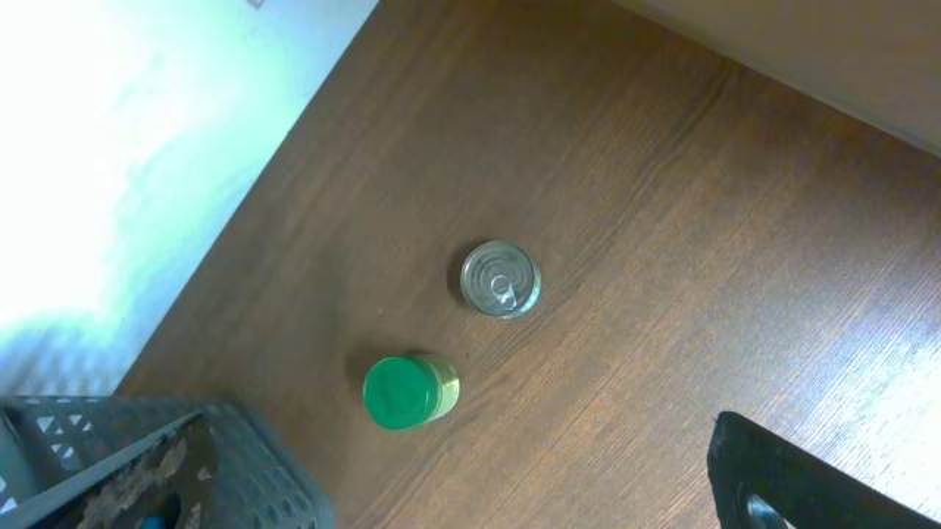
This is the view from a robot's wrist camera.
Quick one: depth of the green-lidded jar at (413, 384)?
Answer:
42.2cm
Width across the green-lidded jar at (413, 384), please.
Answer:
6.2cm
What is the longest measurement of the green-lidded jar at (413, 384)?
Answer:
9.5cm
